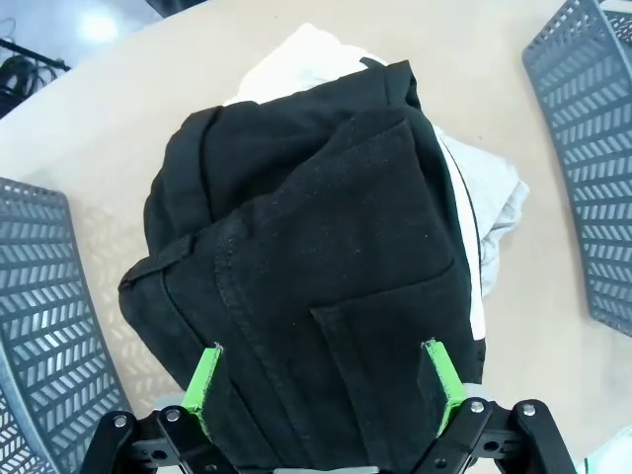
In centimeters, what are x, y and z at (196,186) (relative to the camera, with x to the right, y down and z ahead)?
(-6.4, -2.8, 18.5)

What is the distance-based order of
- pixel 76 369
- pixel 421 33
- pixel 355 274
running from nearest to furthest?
pixel 355 274 → pixel 76 369 → pixel 421 33

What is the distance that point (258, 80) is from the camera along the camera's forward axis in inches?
8.60

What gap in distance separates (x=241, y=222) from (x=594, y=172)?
270mm

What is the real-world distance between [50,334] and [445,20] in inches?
16.72

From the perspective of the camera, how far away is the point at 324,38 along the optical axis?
196mm

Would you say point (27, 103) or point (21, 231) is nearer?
point (21, 231)

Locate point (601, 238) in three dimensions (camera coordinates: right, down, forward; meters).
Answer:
(0.244, 0.000, 0.232)

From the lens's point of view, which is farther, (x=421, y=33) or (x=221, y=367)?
(x=421, y=33)

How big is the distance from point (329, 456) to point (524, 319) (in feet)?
0.68

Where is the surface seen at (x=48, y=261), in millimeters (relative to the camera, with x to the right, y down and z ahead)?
(-216, 19, 233)

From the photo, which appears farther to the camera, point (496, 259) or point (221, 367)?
point (496, 259)

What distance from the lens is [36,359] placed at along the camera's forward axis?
184mm

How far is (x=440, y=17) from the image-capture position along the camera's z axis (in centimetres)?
26.8

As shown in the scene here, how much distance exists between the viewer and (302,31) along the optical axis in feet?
0.63

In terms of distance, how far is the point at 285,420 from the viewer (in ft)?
0.59

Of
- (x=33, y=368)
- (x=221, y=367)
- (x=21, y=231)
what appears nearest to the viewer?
(x=221, y=367)

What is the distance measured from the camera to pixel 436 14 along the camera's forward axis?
0.27 meters

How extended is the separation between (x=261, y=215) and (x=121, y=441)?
0.10m

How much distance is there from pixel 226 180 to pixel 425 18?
0.24 metres

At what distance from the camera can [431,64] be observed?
27.0 cm

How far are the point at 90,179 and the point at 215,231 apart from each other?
8.02 inches

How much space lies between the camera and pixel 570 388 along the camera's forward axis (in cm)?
27.2
